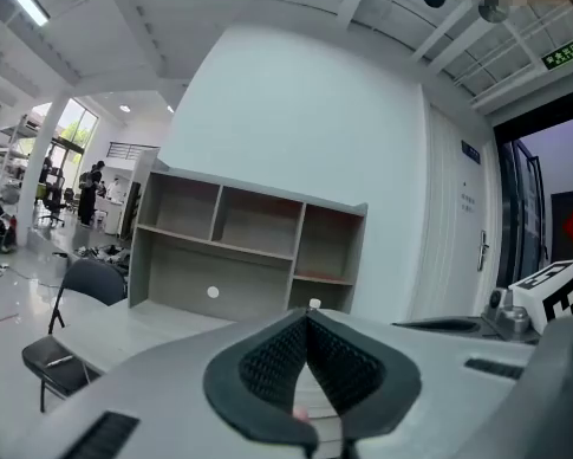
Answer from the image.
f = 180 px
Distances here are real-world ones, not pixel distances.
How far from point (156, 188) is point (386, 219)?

roughly 106.8 cm

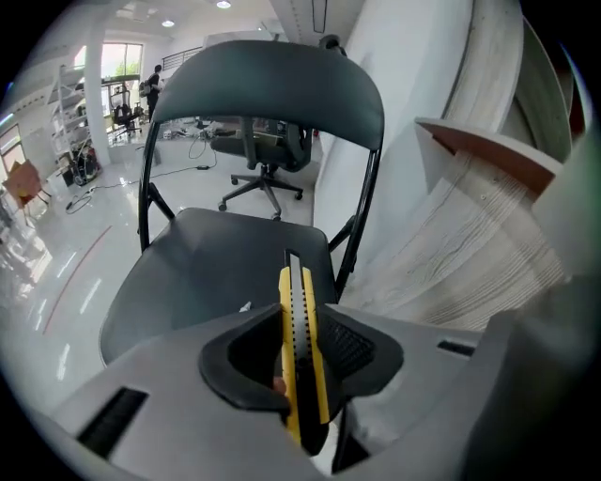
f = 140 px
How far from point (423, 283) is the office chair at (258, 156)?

roughly 84.6 cm

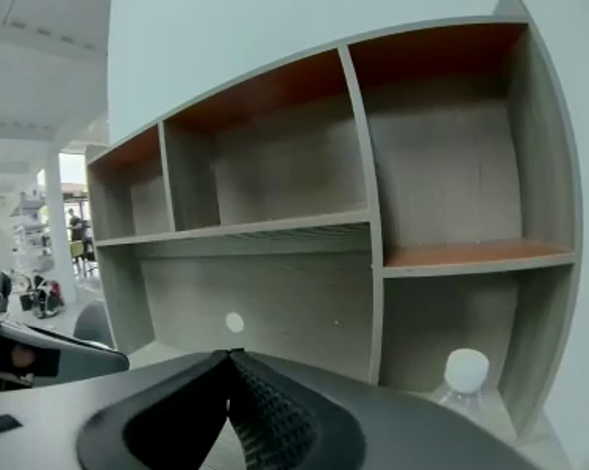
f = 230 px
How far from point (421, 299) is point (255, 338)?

roughly 34.1 cm

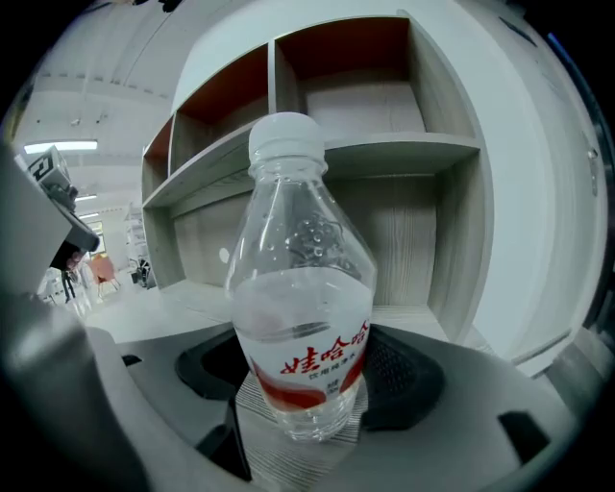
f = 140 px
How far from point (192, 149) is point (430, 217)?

roughly 59.9 cm

